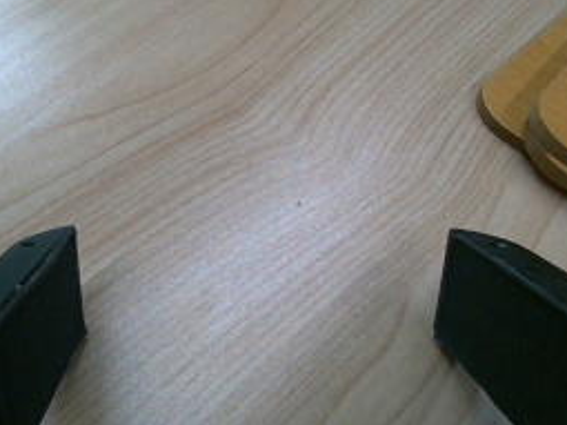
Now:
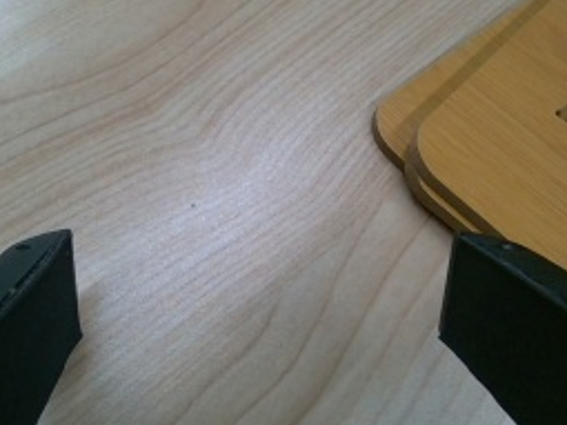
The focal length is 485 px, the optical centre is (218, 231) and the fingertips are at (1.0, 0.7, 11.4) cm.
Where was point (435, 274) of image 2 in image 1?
out of view
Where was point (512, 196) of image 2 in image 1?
out of view
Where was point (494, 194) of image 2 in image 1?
out of view
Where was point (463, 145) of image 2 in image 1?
out of view
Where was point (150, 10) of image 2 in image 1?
[226, 19]
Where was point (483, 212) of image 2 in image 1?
out of view
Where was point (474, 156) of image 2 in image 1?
out of view
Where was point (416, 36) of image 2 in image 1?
[509, 16]
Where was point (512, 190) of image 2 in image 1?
out of view
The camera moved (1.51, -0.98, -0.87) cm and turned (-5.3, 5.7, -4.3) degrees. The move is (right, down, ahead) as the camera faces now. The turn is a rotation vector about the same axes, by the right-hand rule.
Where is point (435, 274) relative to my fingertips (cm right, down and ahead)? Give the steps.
Match in image 1: out of view, so can't triangulate
Estimated depth ≈ 12.7 cm
Right of the camera = (x - centre x) × depth / focal length = (435 - 218) × 12.7 / 485 = 5.7 cm
Down from the camera = (y - centre y) × depth / focal length = (274 - 231) × 12.7 / 485 = 1.1 cm
From the fingertips = (right, down, depth) - fingertips = (5.7, 1.1, 12.7) - (1.0, 0.7, 11.4) = (4.7, 0.4, 1.3) cm
Is that point where the fingertips would close? maybe
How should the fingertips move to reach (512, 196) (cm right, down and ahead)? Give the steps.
Match in image 1: out of view, so can't triangulate
Estimated depth ≈ 13.0 cm
Right of the camera = (x - centre x) × depth / focal length = (512 - 218) × 13.0 / 485 = 7.9 cm
Down from the camera = (y - centre y) × depth / focal length = (196 - 231) × 13.0 / 485 = -0.9 cm
From the fingertips = (right, down, depth) - fingertips = (7.9, -0.9, 13.0) - (1.0, 0.7, 11.4) = (6.9, -1.6, 1.6) cm
Is that point where the fingertips would close? no
